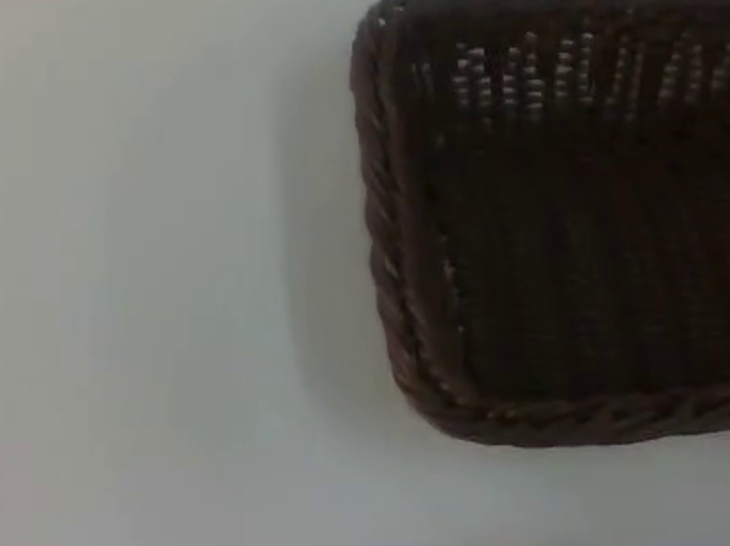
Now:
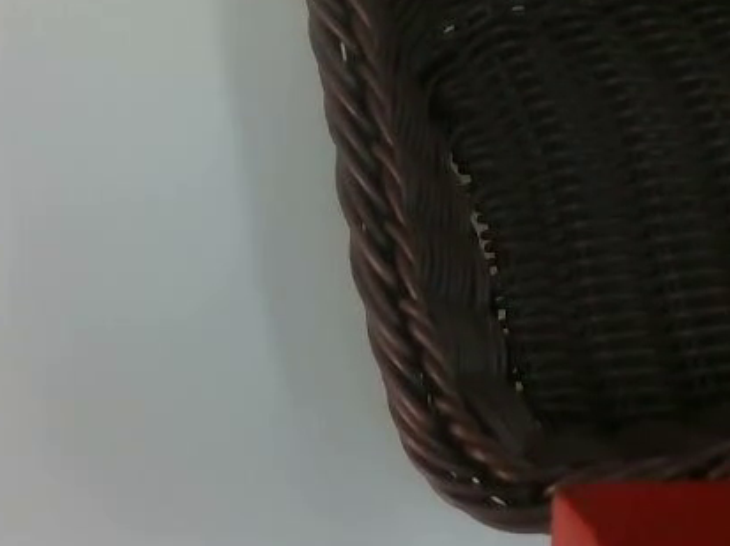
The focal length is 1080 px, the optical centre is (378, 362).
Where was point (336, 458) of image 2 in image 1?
[335, 418]
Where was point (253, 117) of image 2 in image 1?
[296, 183]
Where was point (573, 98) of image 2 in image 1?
[522, 192]
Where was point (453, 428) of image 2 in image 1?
[431, 369]
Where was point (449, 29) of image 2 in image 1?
[441, 138]
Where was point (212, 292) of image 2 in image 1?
[256, 297]
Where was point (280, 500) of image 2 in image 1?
[292, 443]
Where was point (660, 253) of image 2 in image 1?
[573, 299]
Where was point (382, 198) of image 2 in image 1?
[395, 225]
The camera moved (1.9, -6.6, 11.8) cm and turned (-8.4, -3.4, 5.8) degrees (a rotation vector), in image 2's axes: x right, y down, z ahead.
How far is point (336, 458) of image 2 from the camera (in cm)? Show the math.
In image 1: (335, 418)
Lens distortion: small
With the camera's turn undone = (335, 418) rotated by (8.4, 3.4, -5.8) degrees = (397, 260)
Shift in y = 260 - 458 = -198 px
Pixels from centre = 260 - 362 = -102 px
Depth = (focal length * move down - pixels from centre * move ahead) / shift = (1080 * (-6.6) - (-102) * 11.8) / (-198) = (-7128 - (-1203.6)) / (-198) = -5924.4 / (-198) = 29.9 cm
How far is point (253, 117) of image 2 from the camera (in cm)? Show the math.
In image 1: (296, 183)
Lens distortion: small
With the camera's turn undone = (296, 183) rotated by (8.4, 3.4, -5.8) degrees = (332, 23)
Shift in y = 23 - 117 = -94 px
Pixels from centre = 23 - 362 = -339 px
Depth = (focal length * move down - pixels from centre * move ahead) / shift = (1080 * (-6.6) - (-339) * 11.8) / (-94) = (-7128 - (-4000.2)) / (-94) = -3127.8 / (-94) = 33.3 cm
